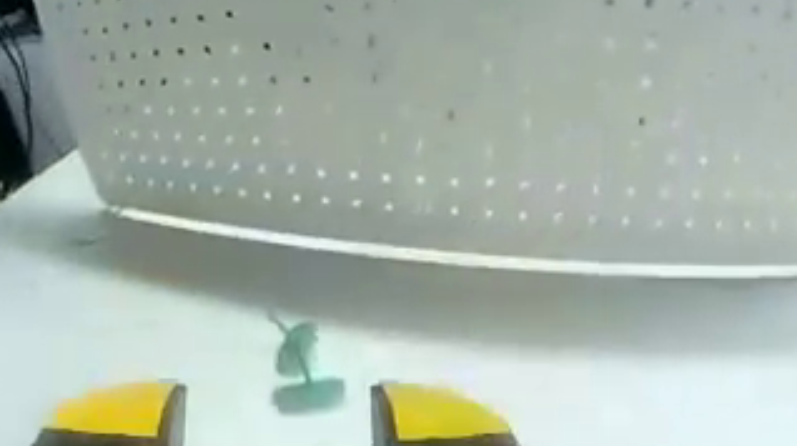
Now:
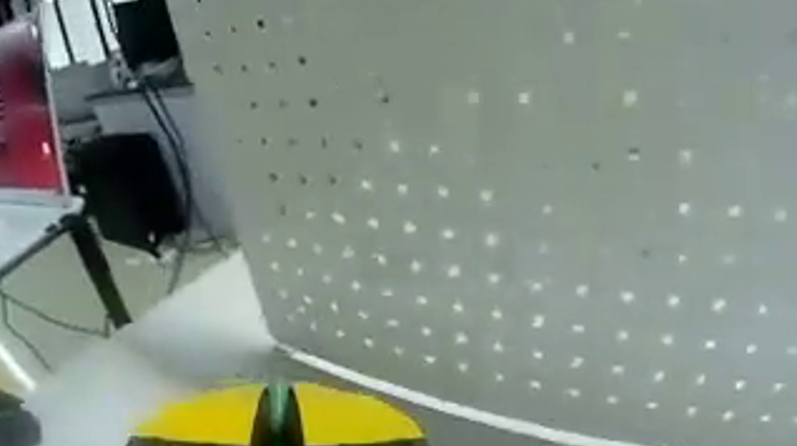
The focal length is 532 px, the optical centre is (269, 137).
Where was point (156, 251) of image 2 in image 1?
[7, 202]
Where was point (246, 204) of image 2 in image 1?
[73, 84]
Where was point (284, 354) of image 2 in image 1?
[112, 215]
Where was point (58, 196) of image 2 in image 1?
out of view
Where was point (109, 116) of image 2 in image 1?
out of view
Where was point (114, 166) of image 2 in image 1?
out of view
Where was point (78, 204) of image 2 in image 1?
out of view
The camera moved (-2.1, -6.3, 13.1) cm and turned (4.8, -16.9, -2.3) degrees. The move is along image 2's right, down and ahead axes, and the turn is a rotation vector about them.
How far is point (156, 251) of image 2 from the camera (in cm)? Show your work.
Same point in image 1: (7, 202)
Lens distortion: too large to triangulate
Depth ~ 264.8 cm
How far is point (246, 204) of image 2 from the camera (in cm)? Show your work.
Same point in image 1: (73, 84)
Lens distortion: too large to triangulate
Depth ~ 39.6 cm
